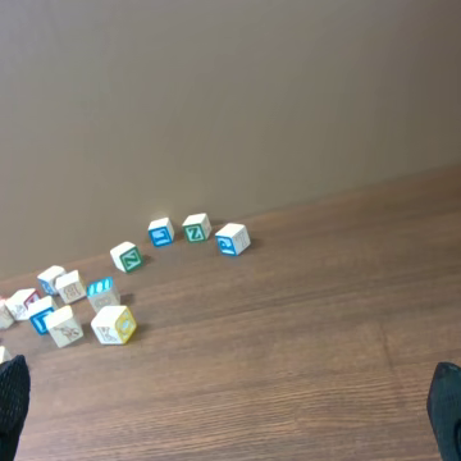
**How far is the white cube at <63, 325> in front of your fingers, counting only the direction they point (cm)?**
Approx. 30.1 centimetres.

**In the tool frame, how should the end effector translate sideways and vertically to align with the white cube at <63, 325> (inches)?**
7.3 inches left, 8.6 inches down.

